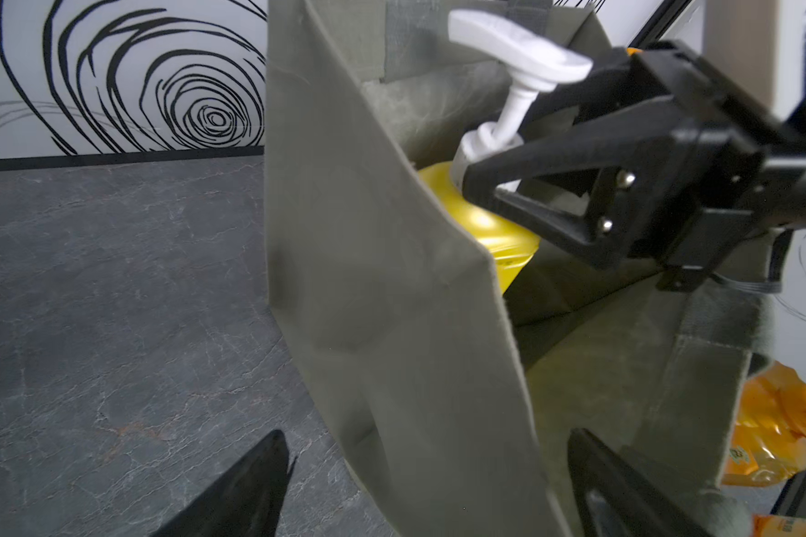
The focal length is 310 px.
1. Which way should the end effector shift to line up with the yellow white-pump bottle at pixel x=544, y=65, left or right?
right
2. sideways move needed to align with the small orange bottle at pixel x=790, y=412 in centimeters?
right: 28.1 centimeters
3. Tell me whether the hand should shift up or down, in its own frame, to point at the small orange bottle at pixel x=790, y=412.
down
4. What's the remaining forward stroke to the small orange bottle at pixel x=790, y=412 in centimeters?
10.0 centimeters
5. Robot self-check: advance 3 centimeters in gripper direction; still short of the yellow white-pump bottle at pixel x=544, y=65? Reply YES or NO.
YES
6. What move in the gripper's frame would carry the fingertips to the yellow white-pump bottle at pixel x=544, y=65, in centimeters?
right: 4.3 centimeters, up: 9.9 centimeters, forward: 6.9 centimeters
